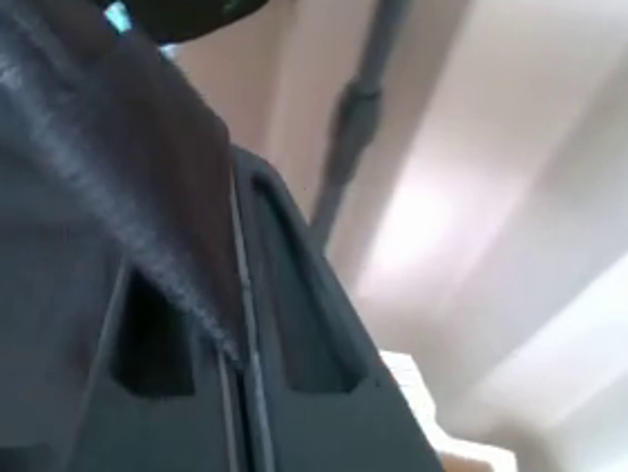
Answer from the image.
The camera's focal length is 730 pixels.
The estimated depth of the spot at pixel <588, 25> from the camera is 65.6 cm.
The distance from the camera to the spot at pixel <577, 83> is 70.6 cm.
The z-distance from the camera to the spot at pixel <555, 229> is 82.0 cm.
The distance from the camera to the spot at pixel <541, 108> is 74.3 cm.
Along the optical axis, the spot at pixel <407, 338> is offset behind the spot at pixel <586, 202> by 37.8 cm.
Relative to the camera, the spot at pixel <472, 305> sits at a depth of 98.7 cm.
